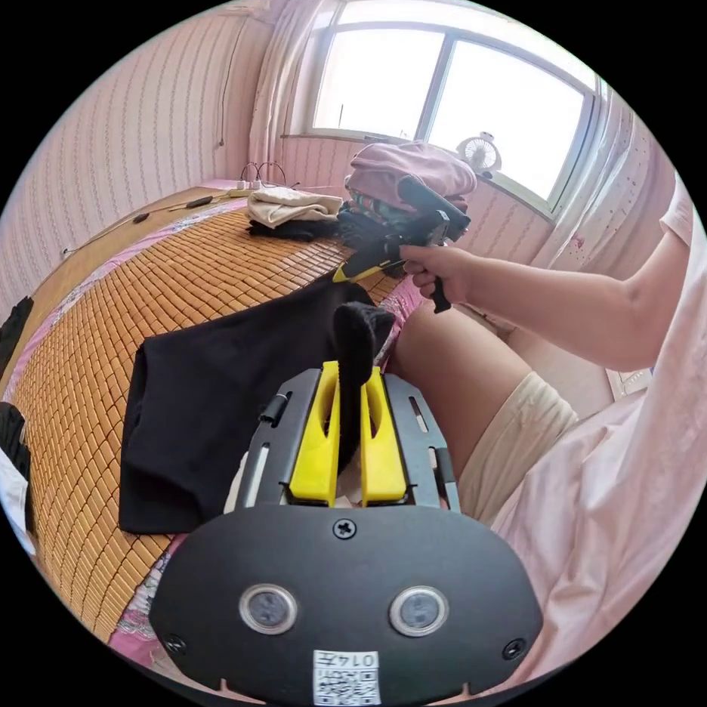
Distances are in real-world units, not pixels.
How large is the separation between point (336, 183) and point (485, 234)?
1.127 metres

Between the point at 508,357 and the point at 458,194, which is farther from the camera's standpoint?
the point at 458,194

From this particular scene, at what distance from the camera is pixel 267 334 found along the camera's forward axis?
31.8 centimetres

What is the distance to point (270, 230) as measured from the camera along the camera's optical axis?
568 mm

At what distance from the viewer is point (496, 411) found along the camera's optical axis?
209 millimetres

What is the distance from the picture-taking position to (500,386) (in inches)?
8.77

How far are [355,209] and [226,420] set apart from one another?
62.0 cm

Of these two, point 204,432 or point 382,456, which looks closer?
point 382,456

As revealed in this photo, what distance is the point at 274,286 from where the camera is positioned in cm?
43.0

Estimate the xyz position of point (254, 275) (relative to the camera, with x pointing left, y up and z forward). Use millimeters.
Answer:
(229, 182, 445)

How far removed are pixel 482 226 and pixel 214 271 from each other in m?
1.447

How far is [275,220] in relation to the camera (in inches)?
21.07

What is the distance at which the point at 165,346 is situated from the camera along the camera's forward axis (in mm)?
268

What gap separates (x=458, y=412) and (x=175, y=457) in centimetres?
36.7

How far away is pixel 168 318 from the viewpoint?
335 mm

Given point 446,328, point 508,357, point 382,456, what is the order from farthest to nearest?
point 446,328, point 508,357, point 382,456

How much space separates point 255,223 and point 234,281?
30.2 centimetres

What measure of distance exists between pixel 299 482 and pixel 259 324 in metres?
0.308

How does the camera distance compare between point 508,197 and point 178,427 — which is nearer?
point 178,427

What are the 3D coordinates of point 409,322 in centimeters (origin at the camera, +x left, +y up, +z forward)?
(-10.9, 6.1, 40.0)

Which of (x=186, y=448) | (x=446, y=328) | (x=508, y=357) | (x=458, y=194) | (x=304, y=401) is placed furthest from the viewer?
(x=458, y=194)

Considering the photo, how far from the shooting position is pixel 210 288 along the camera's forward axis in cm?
40.0

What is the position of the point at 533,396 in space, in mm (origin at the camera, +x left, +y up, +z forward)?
(-213, -49, 193)
